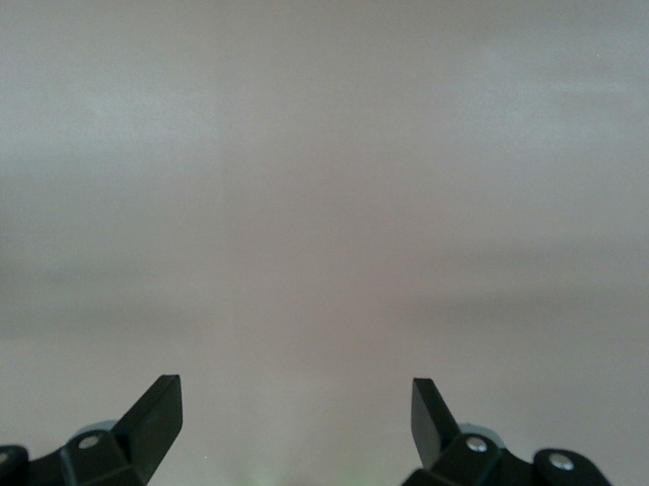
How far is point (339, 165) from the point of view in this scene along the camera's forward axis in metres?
0.55

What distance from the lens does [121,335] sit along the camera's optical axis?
59.9 centimetres

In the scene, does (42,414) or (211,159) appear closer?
(211,159)

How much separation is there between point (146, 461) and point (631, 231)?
2.169 ft

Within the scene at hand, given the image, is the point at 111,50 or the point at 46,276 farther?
the point at 46,276

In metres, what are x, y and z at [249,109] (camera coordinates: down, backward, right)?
(-0.184, -0.533, -0.105)

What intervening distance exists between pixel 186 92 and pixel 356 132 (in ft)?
0.78

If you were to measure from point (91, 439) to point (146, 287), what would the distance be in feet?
1.71

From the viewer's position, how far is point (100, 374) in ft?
2.01

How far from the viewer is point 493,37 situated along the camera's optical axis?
0.51m

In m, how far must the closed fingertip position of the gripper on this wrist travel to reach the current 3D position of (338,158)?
0.42

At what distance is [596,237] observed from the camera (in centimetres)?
55.8

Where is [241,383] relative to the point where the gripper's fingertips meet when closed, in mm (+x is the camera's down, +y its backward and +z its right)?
(157, -447, -122)

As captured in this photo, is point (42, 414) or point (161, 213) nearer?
point (161, 213)

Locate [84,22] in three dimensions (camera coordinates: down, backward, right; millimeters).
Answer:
(-295, -515, -321)

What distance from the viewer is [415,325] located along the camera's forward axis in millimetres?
588

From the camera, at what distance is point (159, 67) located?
1.720ft

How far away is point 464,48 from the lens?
514 millimetres

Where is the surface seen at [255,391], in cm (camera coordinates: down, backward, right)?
(23.1, -61.4, -11.3)

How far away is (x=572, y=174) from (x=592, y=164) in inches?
1.18

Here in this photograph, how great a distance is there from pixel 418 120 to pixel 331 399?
0.44 m

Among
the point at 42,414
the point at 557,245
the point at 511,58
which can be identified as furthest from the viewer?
the point at 42,414

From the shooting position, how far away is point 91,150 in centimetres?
54.7

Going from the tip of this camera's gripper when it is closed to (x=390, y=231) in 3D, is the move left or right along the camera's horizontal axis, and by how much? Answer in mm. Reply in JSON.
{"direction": "right", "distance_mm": 102}

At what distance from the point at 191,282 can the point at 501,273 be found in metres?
0.46

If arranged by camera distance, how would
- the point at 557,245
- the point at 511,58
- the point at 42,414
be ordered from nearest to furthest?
the point at 511,58 → the point at 557,245 → the point at 42,414

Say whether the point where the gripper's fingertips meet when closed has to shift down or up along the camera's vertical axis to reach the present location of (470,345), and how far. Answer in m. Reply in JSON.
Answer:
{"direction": "down", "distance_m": 0.094}
